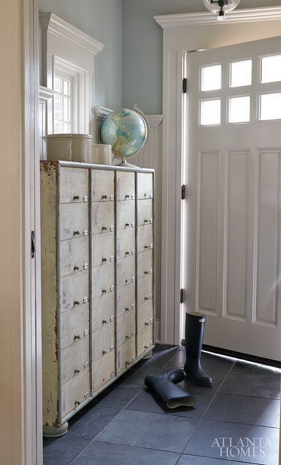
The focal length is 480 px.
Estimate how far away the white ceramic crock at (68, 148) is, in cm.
290.6
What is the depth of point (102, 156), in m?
3.26
